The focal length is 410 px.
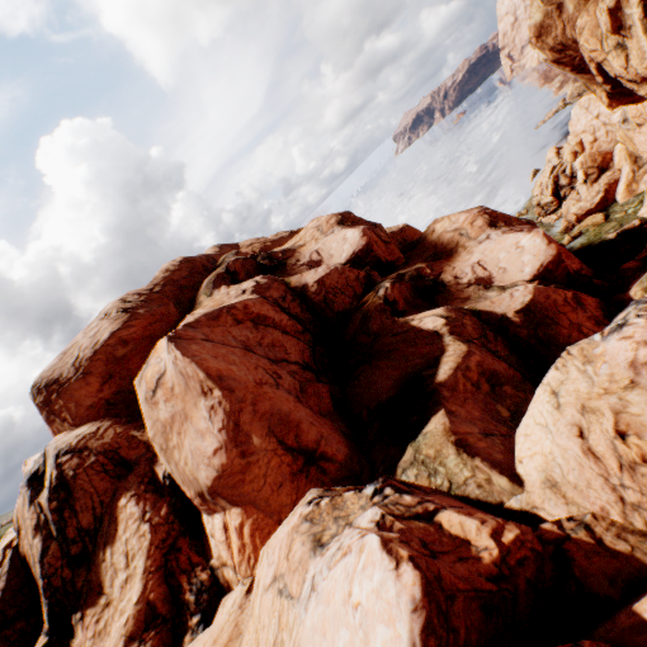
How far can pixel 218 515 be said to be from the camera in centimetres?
2267

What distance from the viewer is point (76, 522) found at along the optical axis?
27.8 m

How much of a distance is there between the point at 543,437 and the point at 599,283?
88.9ft

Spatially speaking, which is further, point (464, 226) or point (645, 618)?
point (464, 226)

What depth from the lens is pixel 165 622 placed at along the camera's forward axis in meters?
23.5

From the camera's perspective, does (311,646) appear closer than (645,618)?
No

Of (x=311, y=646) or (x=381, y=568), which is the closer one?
(x=381, y=568)

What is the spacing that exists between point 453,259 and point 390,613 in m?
30.8

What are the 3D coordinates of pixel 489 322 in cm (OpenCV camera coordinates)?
(1118, -6, 2658)

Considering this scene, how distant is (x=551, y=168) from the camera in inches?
2206

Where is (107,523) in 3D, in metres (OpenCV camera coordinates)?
(-13.54, 12.58, 27.11)

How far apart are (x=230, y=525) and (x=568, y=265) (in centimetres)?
2934

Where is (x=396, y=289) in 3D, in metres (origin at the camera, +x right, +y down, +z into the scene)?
(5.66, -2.60, 30.67)

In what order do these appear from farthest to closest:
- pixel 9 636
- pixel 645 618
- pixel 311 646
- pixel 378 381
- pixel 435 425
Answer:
pixel 9 636 > pixel 378 381 > pixel 435 425 > pixel 311 646 > pixel 645 618

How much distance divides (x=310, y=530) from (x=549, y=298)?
71.9 feet

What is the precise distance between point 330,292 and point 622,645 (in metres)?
27.5

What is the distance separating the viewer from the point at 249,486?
2022cm

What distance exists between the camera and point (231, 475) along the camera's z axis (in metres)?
20.3

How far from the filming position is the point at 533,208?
62.8m

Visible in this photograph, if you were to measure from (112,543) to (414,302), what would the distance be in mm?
25624

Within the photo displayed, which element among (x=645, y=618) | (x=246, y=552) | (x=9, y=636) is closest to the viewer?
(x=645, y=618)

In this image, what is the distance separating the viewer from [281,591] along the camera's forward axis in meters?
12.6

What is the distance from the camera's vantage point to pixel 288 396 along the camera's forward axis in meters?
23.3
